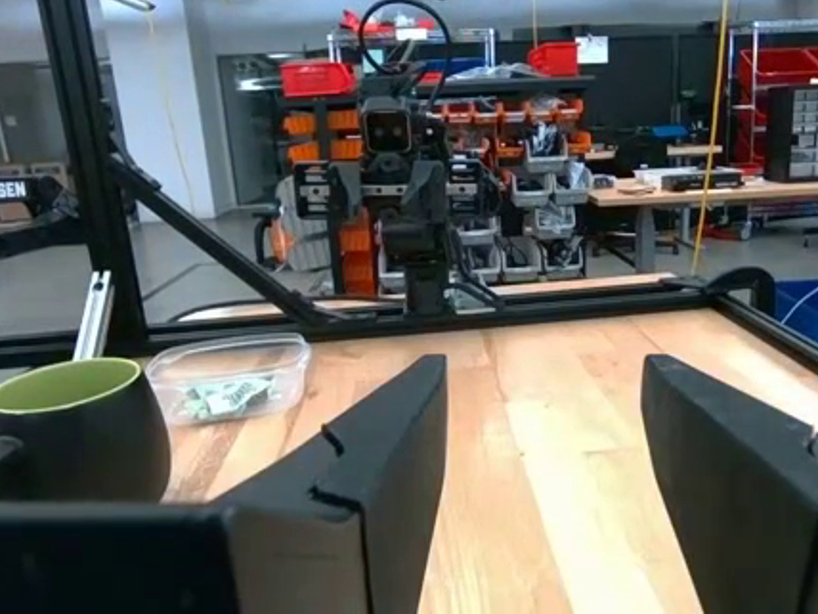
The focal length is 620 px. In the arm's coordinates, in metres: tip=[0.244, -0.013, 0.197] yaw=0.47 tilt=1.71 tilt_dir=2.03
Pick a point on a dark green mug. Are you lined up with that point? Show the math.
Dark green mug: at (73, 438)
Going straight down, the gripper lands: below the picture
Gap right in the picture: about -0.258 m
Gap up in the picture: about 0.229 m
Picture right, in the arm's axes = (cos(yaw), sin(yaw)) = (cos(0.47), sin(0.47)) = (0.892, 0.453)
Picture up, in the arm's axes = (-sin(yaw), cos(yaw)) = (-0.453, 0.892)
Move = gap right * picture right + gap up * picture up = -0.258 * (0.892, 0.453) + 0.229 * (-0.453, 0.892) = (-0.334, 0.087) m
New position = tip + move = (0.244, -0.013) + (-0.334, 0.087) = (-0.090, 0.074) m
Distance to move = sqrt((-0.334)^2 + 0.087^2) = 0.345 m
Lined up (within 0.02 m)? 0.345 >= 0.02, so no
